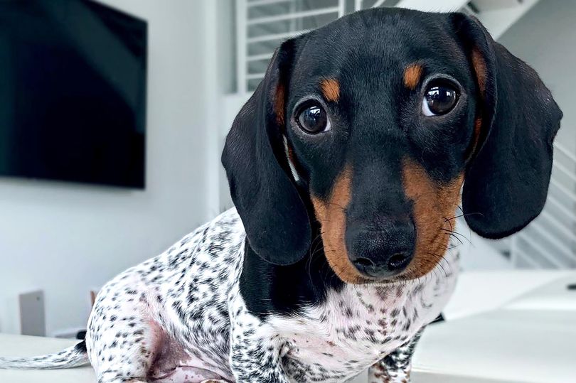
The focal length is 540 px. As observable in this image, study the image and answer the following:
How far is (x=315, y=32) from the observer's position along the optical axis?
2.57 ft

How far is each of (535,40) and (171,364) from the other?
4218 mm

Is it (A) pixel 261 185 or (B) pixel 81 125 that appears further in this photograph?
(B) pixel 81 125

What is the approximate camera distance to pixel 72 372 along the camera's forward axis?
114 centimetres

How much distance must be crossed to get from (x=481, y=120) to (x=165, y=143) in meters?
2.91

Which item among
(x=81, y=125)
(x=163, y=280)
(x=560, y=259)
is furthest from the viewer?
(x=560, y=259)

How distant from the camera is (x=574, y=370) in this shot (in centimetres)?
124

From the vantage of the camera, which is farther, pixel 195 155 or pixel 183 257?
pixel 195 155

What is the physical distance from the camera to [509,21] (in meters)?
3.35

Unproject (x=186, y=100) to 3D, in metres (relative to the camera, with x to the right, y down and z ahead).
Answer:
(-0.69, -0.62, 3.64)

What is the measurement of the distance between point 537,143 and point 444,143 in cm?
16

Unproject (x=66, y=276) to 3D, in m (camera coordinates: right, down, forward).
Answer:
(-1.10, 0.42, 2.67)

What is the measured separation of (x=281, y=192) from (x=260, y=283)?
15cm

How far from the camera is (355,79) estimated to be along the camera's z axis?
0.67m

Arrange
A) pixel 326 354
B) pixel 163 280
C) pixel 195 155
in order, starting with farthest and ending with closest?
pixel 195 155
pixel 163 280
pixel 326 354

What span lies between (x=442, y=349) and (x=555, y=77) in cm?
342

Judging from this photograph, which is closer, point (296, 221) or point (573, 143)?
point (296, 221)

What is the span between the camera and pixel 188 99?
3.65 meters

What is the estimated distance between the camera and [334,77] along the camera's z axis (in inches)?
27.0

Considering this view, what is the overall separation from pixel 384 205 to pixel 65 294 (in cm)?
244

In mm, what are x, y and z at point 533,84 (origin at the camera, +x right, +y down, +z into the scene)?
(350, -152, 762)

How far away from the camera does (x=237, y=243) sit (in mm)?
1019

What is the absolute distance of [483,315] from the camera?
2262mm
